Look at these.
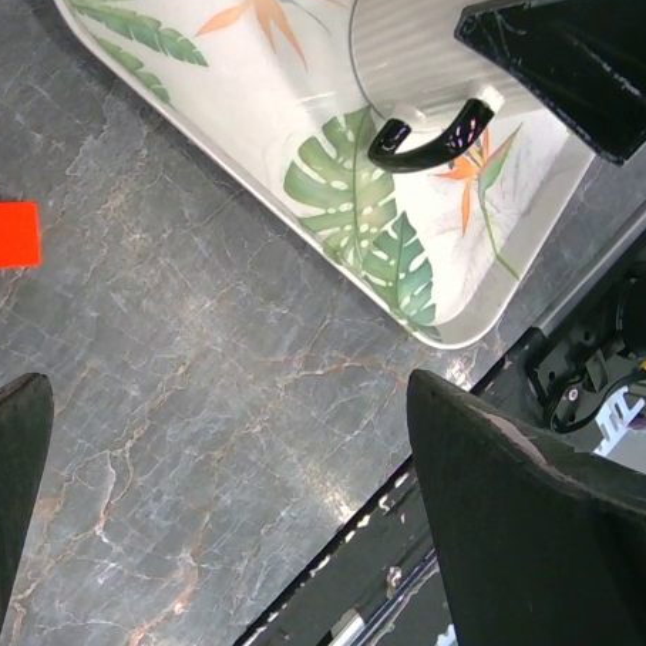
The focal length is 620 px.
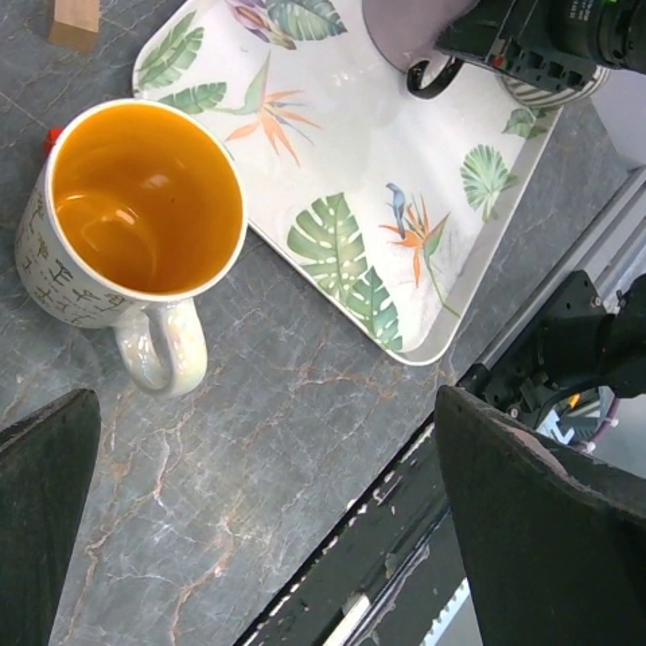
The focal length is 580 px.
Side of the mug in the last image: left.
